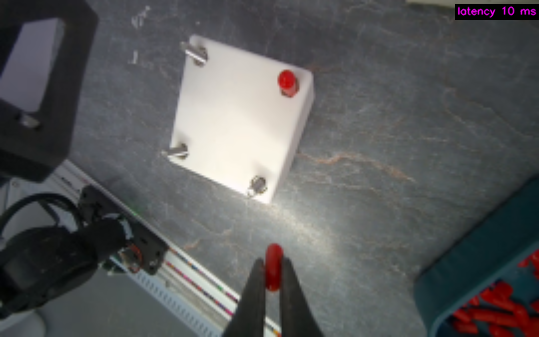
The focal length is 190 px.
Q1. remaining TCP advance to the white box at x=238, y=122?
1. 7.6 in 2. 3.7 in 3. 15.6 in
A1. 2. 3.7 in

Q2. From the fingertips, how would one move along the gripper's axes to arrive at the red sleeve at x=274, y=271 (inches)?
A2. Right: 0.1 in, up: 0.2 in, back: 0.1 in.

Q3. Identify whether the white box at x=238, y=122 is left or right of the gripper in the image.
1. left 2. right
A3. 1. left

